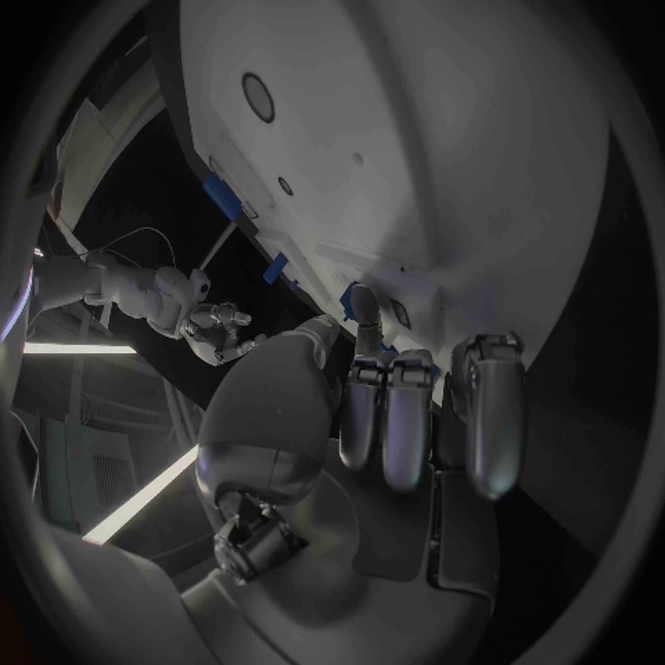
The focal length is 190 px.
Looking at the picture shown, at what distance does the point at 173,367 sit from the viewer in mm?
1021

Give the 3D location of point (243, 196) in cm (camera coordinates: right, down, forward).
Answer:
(-8.6, -10.2, 14.5)

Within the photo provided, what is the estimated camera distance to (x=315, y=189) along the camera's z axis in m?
0.08

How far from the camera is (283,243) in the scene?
0.21 meters

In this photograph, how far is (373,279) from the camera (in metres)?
0.11

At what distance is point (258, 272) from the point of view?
44.57 inches

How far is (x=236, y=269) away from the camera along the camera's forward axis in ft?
3.68

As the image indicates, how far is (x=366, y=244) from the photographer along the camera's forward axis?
0.09m

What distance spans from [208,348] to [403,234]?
36.2cm

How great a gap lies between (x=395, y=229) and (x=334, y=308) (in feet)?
0.83

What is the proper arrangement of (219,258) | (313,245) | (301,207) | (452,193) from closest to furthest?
(452,193) → (301,207) → (313,245) → (219,258)

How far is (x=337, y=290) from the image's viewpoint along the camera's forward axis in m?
0.22

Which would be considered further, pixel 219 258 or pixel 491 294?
pixel 219 258

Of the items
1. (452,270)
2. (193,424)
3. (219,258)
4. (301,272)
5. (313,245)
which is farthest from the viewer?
(193,424)

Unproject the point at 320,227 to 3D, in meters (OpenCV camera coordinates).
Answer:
(-0.010, -0.054, 0.113)

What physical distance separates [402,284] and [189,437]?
233.9 cm

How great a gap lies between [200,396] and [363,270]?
155.0 centimetres

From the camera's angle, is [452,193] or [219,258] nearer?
[452,193]

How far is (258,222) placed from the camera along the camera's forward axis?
261 mm

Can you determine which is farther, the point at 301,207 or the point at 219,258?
the point at 219,258

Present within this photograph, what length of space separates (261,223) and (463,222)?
283 mm

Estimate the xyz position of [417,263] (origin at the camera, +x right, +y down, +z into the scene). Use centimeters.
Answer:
(3.3, -2.3, 7.0)

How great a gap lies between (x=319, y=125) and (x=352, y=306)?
0.306ft
